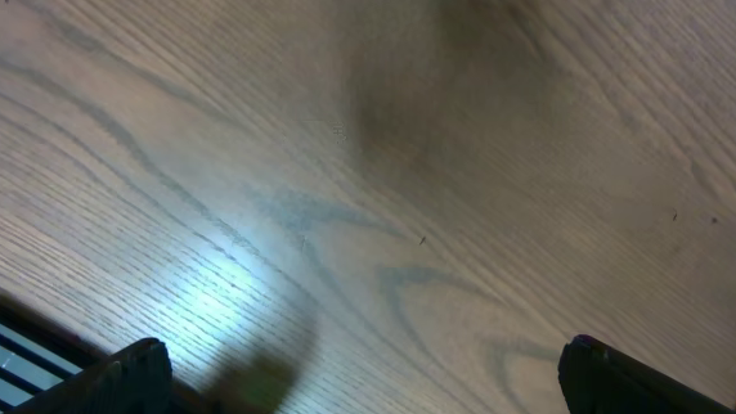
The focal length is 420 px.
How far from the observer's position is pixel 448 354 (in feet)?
1.133

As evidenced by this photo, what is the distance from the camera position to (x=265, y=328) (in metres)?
0.327

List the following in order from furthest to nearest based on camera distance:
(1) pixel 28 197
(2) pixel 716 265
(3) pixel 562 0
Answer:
(2) pixel 716 265 > (3) pixel 562 0 > (1) pixel 28 197

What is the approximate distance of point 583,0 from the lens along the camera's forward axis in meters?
0.337

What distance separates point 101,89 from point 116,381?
0.972 feet

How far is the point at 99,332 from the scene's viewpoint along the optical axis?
1.030ft

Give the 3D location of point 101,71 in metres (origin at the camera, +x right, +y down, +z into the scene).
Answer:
(-0.194, -0.099, 0.302)

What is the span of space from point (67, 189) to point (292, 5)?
215mm

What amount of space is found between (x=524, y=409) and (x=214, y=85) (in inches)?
14.46

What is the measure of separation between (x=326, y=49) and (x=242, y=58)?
6.3 cm

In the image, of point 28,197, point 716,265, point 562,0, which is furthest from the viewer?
point 716,265

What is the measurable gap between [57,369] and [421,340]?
0.270 metres

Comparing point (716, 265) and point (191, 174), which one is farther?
point (716, 265)

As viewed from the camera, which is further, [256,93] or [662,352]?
[662,352]

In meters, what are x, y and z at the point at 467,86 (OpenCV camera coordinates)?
(0.079, -0.095, 0.332)

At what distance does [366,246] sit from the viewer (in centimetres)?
33.2

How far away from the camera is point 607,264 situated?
355 mm

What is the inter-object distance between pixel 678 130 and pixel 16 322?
0.548 metres

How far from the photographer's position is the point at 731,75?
35.6 centimetres

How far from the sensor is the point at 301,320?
33.0 cm

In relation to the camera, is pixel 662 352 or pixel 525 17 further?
pixel 662 352

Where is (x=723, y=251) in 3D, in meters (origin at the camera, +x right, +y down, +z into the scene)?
(0.316, 0.039, 0.367)

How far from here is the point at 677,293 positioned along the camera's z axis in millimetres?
365
